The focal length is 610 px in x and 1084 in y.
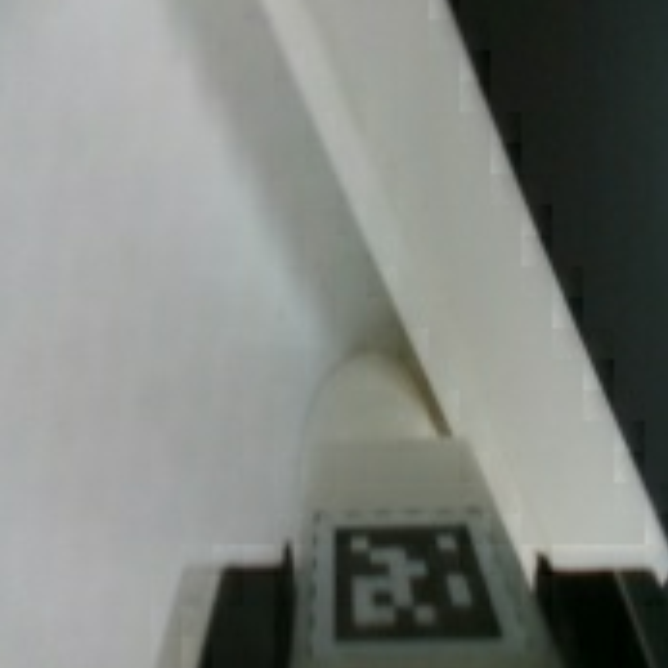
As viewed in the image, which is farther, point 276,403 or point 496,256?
point 276,403

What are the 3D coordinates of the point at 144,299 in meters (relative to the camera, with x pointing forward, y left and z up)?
(0.143, 0.043, 0.005)

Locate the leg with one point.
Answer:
(407,584)

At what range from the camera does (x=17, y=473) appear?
0.146 m

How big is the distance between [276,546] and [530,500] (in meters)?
0.061

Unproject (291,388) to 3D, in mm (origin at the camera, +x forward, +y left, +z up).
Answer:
(148, 10, -7)

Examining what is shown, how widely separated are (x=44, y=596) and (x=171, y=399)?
4.0 centimetres

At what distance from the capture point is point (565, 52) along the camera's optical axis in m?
0.145

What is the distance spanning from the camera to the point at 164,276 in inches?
5.62

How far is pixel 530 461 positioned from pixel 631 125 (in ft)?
0.189

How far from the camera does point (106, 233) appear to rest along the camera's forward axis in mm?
141

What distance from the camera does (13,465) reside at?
146mm

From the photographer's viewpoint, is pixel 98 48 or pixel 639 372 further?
pixel 639 372

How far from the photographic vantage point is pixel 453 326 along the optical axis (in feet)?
0.414

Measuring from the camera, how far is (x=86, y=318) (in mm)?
143

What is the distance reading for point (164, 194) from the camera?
5.53 inches

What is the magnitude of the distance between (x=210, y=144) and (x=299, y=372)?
36mm
